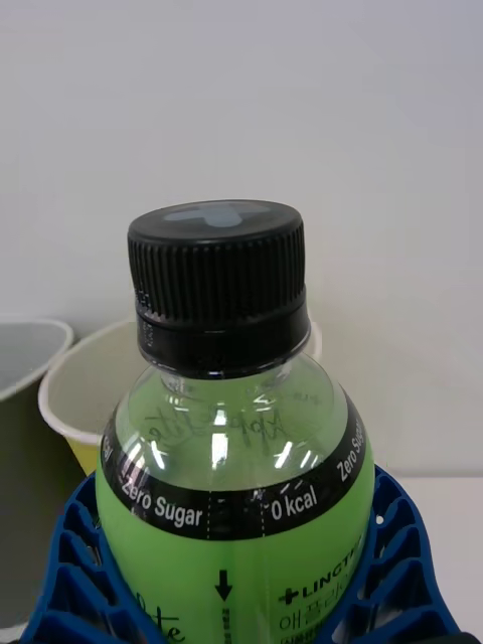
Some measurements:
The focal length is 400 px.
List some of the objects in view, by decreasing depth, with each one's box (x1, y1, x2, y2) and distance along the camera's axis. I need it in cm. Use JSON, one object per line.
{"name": "gray container", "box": [0, 319, 84, 642], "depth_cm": 32.3}
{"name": "yellow paper cup", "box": [38, 319, 147, 474], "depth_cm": 31.9}

